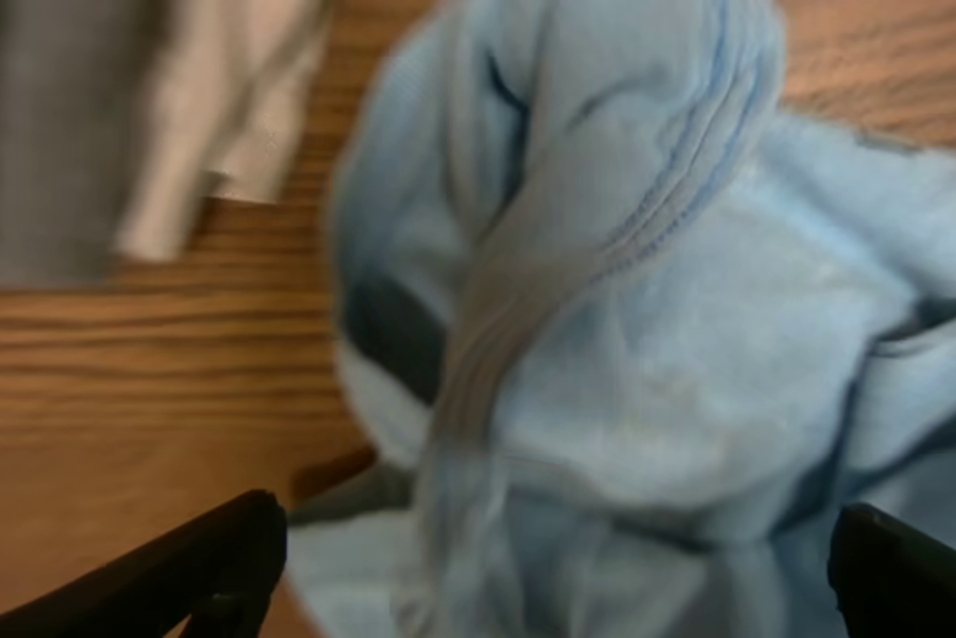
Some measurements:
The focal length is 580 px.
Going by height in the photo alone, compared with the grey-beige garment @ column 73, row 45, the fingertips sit lower.
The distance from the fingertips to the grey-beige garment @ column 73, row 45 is 0.120 metres.
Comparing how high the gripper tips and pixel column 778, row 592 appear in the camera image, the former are higher.
